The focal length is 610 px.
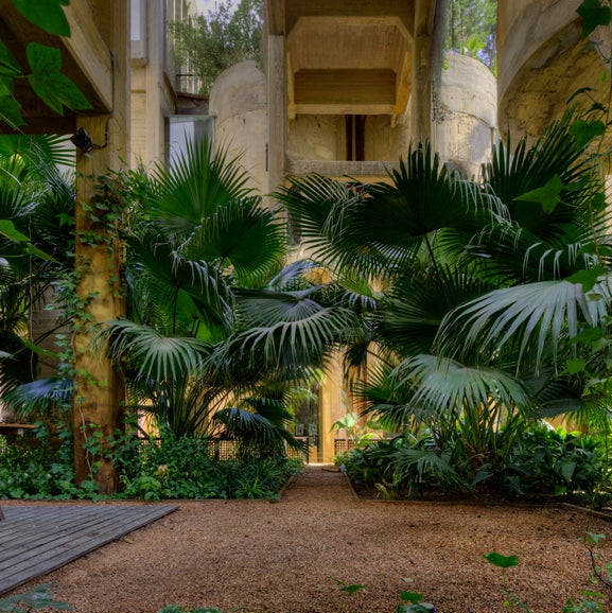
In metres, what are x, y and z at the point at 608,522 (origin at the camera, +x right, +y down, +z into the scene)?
(1.62, 1.16, 3.21)

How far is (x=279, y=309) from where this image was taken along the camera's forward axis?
14.8ft

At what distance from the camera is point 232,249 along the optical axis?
4.67 m

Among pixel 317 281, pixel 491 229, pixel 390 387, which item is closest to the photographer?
pixel 491 229

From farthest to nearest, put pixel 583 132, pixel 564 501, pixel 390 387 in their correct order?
pixel 390 387 → pixel 564 501 → pixel 583 132

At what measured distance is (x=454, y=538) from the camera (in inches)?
106

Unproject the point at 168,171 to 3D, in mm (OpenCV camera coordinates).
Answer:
(-1086, -1065, 4798)

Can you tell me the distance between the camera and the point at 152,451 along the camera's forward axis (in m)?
4.40

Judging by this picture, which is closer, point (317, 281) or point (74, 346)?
point (74, 346)

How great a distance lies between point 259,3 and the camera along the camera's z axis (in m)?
10.9

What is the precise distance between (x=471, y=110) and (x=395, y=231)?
9.01 meters

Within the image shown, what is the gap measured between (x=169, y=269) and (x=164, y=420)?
3.88 ft

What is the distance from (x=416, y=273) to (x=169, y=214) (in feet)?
6.29

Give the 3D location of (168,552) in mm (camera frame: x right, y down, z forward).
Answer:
(-551, 981, 2413)

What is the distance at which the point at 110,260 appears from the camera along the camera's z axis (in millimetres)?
4512

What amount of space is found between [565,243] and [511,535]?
169cm

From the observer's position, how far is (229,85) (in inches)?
504

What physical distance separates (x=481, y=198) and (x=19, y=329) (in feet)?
12.6

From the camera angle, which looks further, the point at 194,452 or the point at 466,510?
the point at 194,452

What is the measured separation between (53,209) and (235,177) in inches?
58.7

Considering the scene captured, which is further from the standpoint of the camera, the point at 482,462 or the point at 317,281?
the point at 317,281

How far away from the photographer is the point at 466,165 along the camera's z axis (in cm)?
1178

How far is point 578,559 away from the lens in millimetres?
2254
